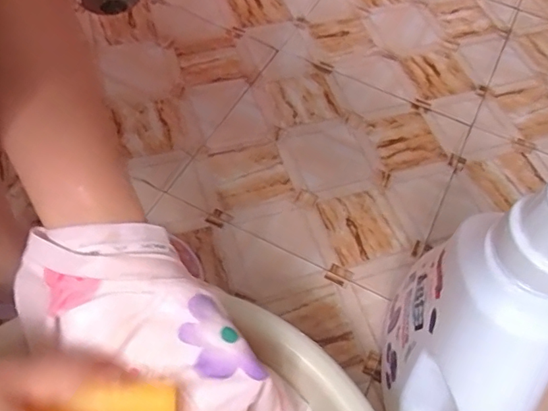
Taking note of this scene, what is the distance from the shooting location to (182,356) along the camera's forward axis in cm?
29.0

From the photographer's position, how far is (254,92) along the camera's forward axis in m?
0.69

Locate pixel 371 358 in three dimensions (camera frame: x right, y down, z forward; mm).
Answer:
(98, 154, 485)

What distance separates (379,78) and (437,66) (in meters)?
0.09

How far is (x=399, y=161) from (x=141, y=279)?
0.43 metres

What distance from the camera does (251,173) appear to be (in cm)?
60.8

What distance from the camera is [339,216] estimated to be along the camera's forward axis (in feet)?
1.89

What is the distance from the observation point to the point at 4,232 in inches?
15.95

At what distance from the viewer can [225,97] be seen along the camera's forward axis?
67.6cm

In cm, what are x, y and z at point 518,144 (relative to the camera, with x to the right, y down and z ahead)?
(33.2, -8.3, 65.1)

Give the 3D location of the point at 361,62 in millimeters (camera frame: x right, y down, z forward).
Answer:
(131, -212, 727)

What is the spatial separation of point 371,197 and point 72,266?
1.265 feet

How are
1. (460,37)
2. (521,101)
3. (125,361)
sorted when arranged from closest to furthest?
(125,361)
(521,101)
(460,37)

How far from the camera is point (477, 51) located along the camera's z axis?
0.75 m

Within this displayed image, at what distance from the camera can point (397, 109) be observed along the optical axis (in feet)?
2.23

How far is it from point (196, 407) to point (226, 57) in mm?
543

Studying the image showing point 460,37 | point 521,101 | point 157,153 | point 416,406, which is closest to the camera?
point 416,406

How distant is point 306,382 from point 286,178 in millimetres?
299

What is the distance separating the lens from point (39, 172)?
0.31 meters

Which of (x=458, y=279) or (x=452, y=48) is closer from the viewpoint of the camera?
(x=458, y=279)

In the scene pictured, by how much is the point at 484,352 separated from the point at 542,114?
50.5cm

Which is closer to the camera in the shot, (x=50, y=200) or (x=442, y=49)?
(x=50, y=200)

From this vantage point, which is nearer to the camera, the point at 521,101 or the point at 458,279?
the point at 458,279
